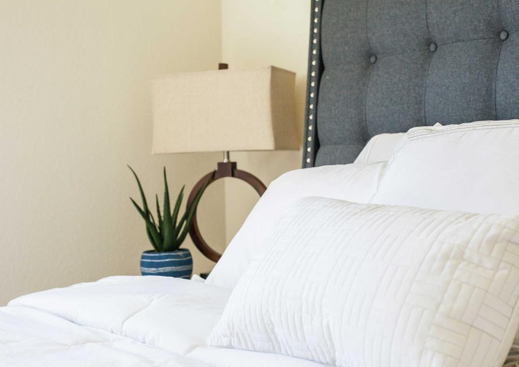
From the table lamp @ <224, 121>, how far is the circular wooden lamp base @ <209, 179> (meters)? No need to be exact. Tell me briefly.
The distance is about 0.2 meters.

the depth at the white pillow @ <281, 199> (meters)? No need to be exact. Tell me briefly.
About 2.2 meters from the camera.

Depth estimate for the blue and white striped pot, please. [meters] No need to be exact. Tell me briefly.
2.6 meters or so.

